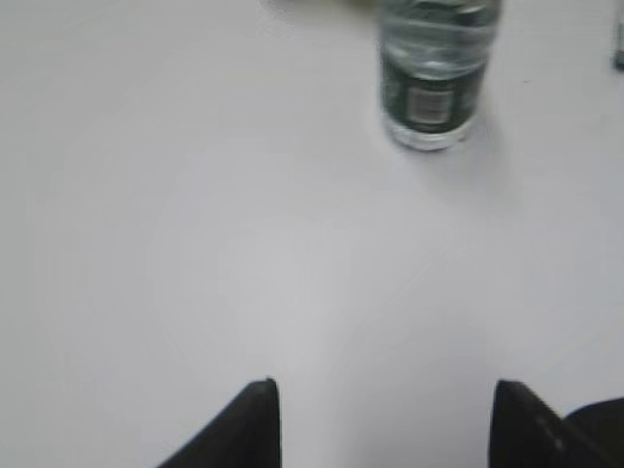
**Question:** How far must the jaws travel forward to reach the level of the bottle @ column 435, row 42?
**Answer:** Roughly 17.9cm.

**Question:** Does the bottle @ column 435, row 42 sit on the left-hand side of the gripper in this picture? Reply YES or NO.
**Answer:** NO.

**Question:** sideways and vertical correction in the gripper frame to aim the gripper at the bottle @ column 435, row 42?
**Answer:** 2.4cm to the right and 7.4cm up.

